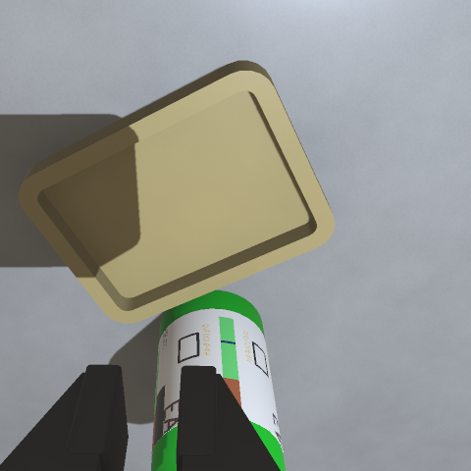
Operator: With 30 cm more along my pointing direction, would I still be short of the tray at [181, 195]?
1. No
2. Yes
Robot: 1.
Operator: Tell me the sideways offset of the bottle relative to the end effector.
1. 2.2 cm left
2. 2.2 cm right
Robot: 2.
Operator: Current distance from fingertips to the spot at [463, 416]?
1. 14.4 cm
2. 30.8 cm
Robot: 2.
